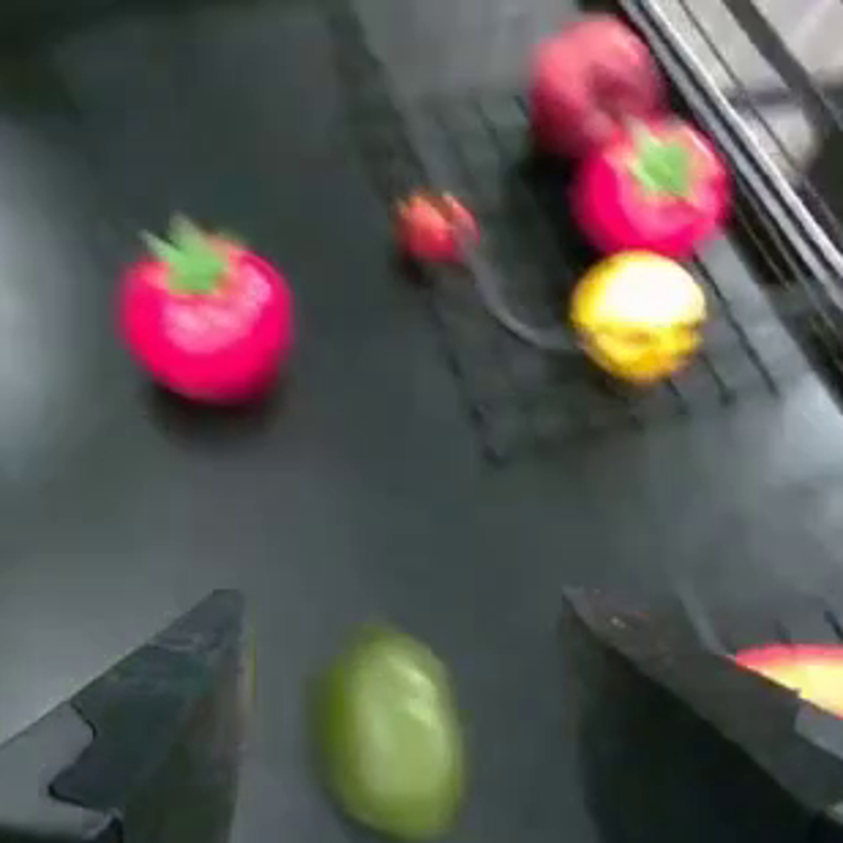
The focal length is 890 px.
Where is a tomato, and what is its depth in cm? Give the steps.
Pixel: (200, 296)
Edges: (124, 283), (285, 352)
Size in the image = √((285 - 124)² + (352 - 283)²) = 175 px
True size ≈ 7.3 cm
Depth = focal length × true size / size in the image = 890 × 7.3 / 175 = 37.1 cm
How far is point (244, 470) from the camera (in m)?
0.398
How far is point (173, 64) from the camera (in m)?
0.516
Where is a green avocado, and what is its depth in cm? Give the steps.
Pixel: (388, 735)
Edges: (321, 747), (458, 724)
Size in the image = √((458 - 321)² + (747 - 724)²) = 139 px
True size ≈ 5.0 cm
Depth = focal length × true size / size in the image = 890 × 5.0 / 139 = 32.0 cm
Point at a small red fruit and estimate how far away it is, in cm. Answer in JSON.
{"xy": [596, 72], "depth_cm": 44.3}
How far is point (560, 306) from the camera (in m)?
0.454
